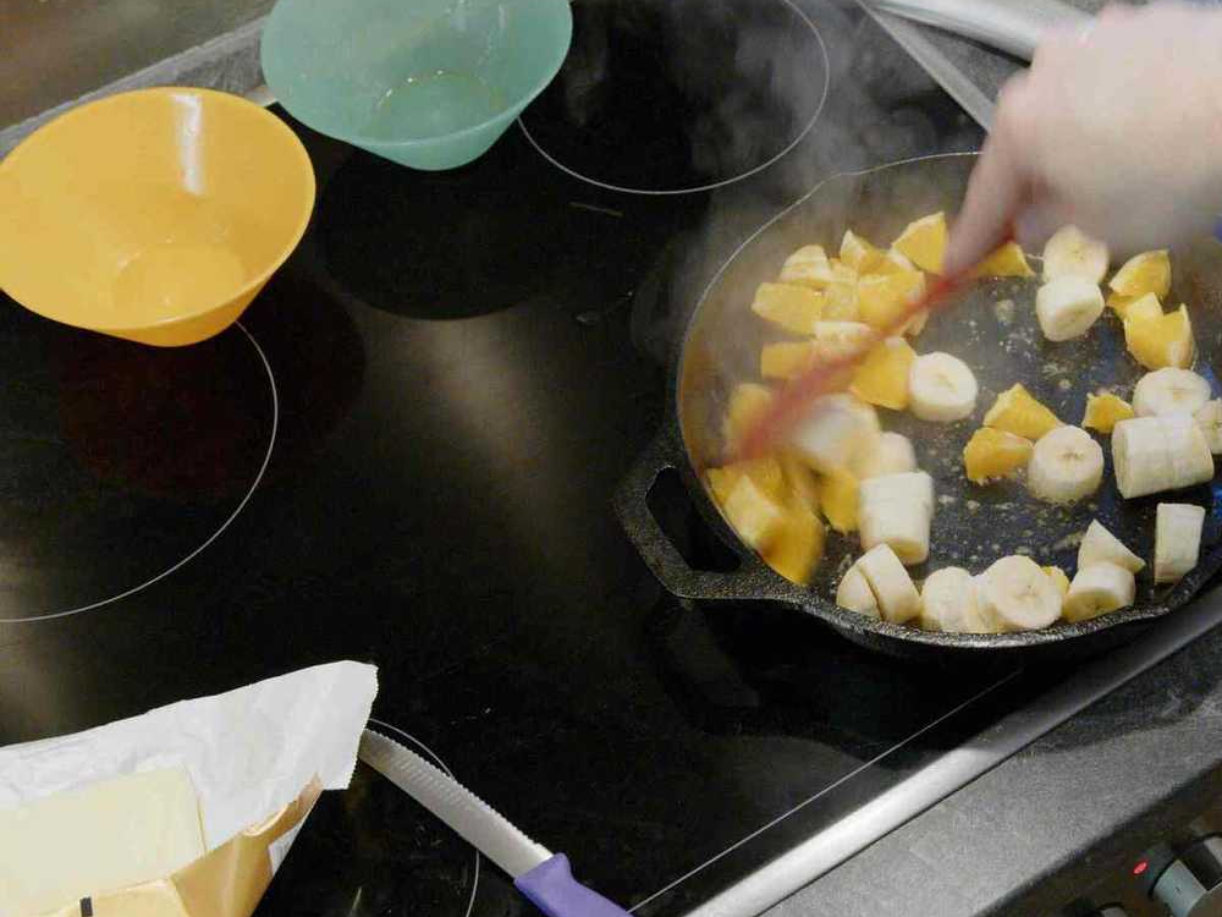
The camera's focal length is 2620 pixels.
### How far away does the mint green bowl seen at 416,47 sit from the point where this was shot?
1.41m, roughly.

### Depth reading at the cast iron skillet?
Depth: 1.29m.

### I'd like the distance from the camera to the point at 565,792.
Maybe 1.15m.

